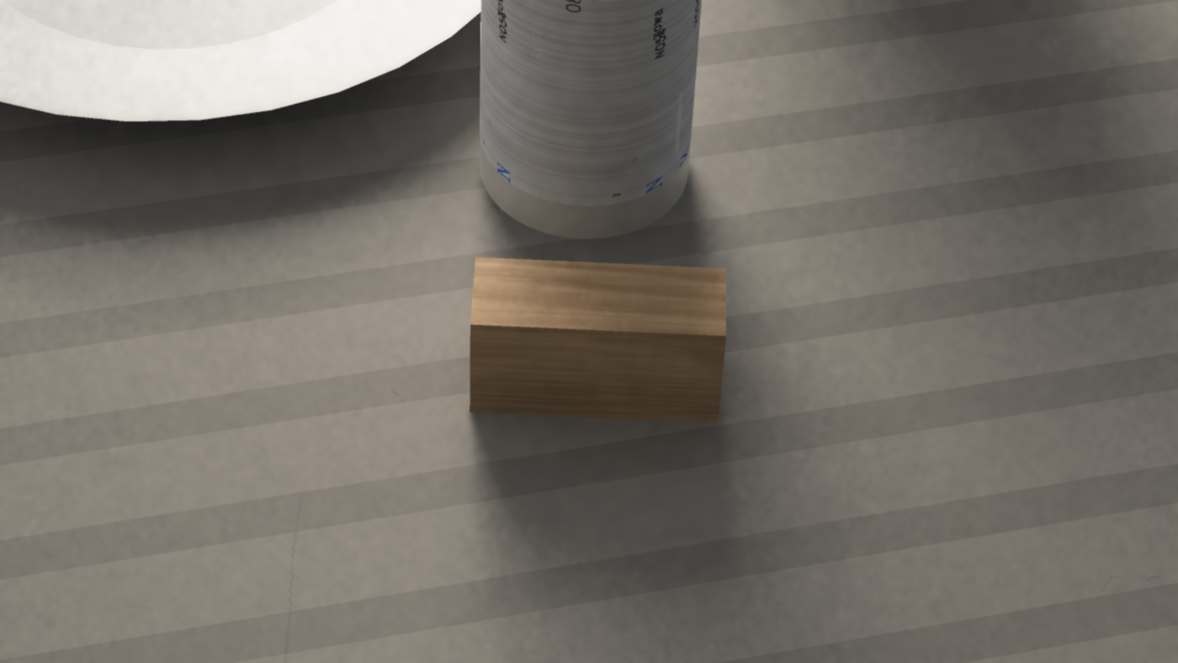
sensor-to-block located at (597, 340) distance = 932 millimetres
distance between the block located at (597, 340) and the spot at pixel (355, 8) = 202 millimetres
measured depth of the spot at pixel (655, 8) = 948 millimetres
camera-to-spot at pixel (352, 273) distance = 998 millimetres
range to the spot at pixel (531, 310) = 934 millimetres
